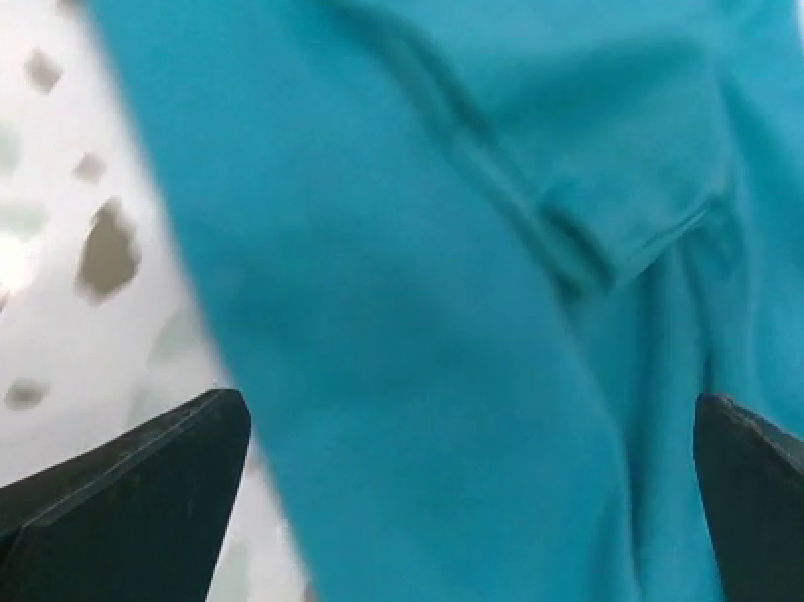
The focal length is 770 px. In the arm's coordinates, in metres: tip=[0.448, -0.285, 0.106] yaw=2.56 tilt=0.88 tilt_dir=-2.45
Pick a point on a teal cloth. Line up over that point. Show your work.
Teal cloth: at (461, 62)
Where the gripper would land: (380, 358)
Offset right in the image ≈ 0.023 m
Offset up in the image ≈ 0.089 m
Image right, in the arm's axes = (cos(yaw), sin(yaw)) = (cos(2.56), sin(2.56)) = (-0.836, 0.549)
Image up, in the arm's axes = (-sin(yaw), cos(yaw)) = (-0.549, -0.836)
Move = offset right × image right + offset up × image up = 0.023 × (-0.836, 0.549) + 0.089 × (-0.549, -0.836) = (-0.068, -0.062) m
New position = tip + move = (0.448, -0.285) + (-0.068, -0.062) = (0.380, -0.347) m
Distance to move = √((-0.068)² + (-0.062)²) = 0.092 m
Lined up to begin with (within 0.02 m)? 0.092 ≥ 0.02, so no
